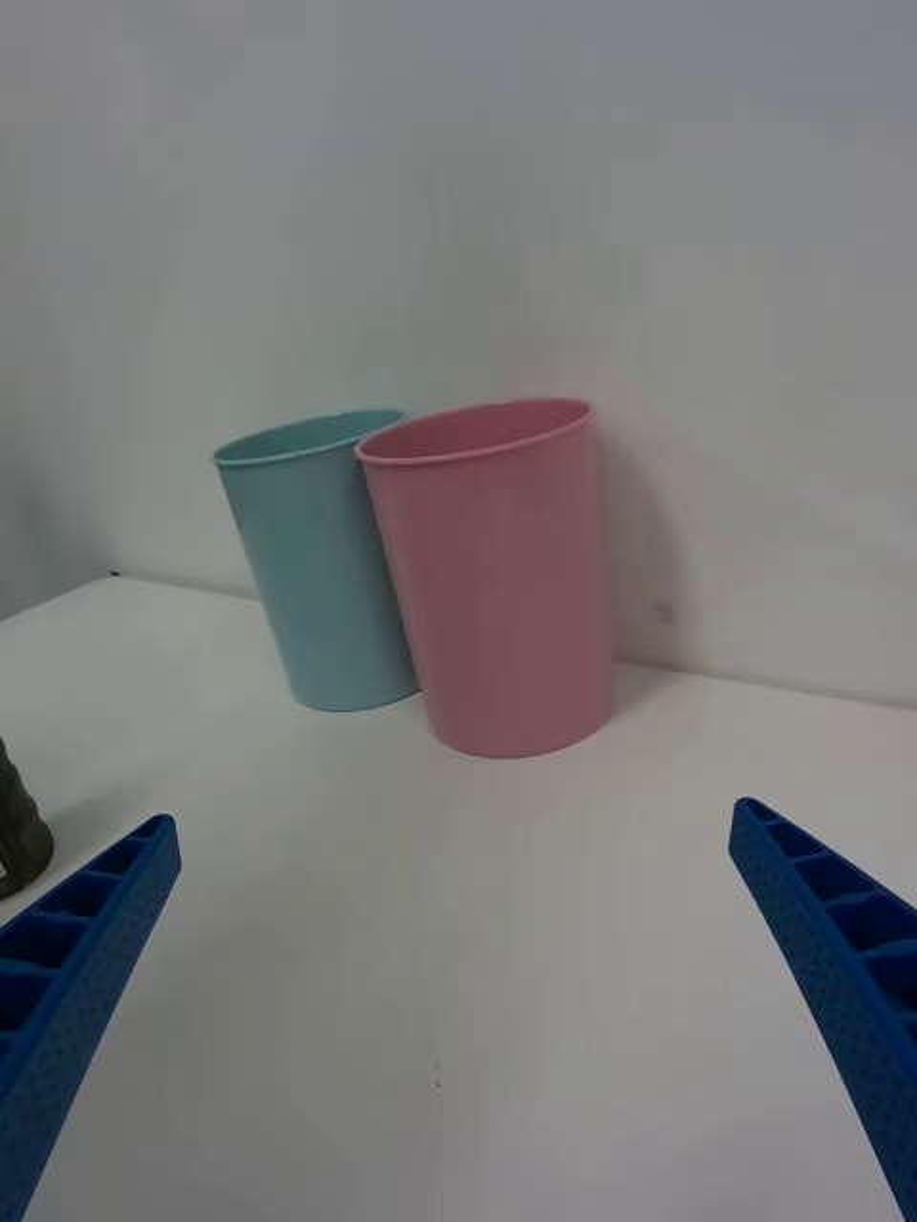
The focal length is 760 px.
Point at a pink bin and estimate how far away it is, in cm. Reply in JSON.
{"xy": [491, 545], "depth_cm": 46.0}
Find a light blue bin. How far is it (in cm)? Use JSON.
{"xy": [304, 516], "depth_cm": 55.2}
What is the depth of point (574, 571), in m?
0.489
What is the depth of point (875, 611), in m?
0.489
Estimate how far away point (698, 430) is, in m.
0.507
